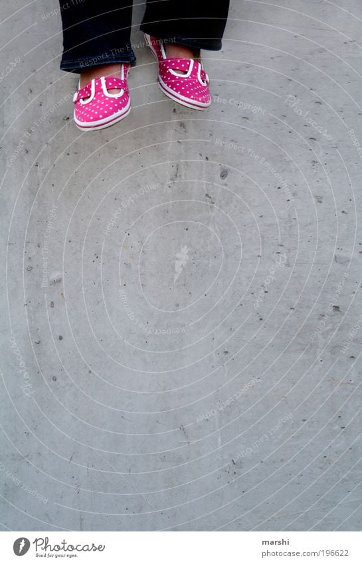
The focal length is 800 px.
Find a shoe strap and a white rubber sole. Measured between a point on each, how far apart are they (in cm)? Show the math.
Shoe strap: at (99, 87), depth: about 196.0 cm
White rubber sole: at (171, 92), depth: about 202.7 cm
Gap across the image: about 17.4 cm
Depth gap = 202.7 - 196.0 = 6.7 cm
Total distance = sqrt(gap across the image^2 + depth gap^2) = sqrt(17.4^2 + 6.7^2) = 18.6 cm
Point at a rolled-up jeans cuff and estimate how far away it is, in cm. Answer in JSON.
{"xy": [184, 40], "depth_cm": 198.9}
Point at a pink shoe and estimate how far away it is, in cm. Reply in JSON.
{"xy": [179, 81], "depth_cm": 201.5}
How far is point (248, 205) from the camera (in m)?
2.173
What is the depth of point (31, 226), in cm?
220.9
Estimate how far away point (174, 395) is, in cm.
218.7
